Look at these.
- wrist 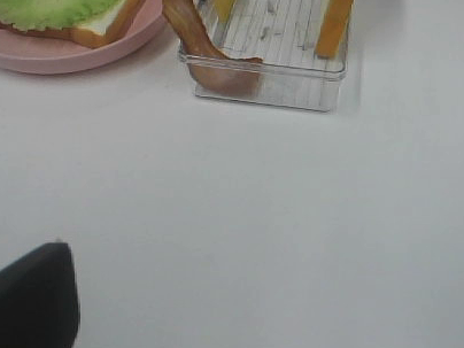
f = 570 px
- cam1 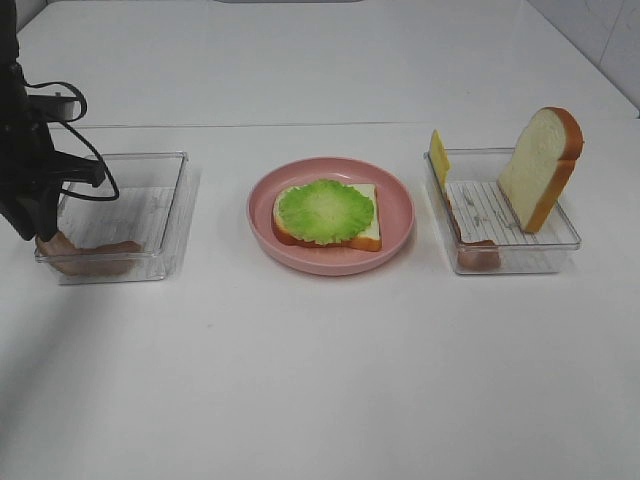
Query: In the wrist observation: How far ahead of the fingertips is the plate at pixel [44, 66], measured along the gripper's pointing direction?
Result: 35.9 cm along the approach axis.
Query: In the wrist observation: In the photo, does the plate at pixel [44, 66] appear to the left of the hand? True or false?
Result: True
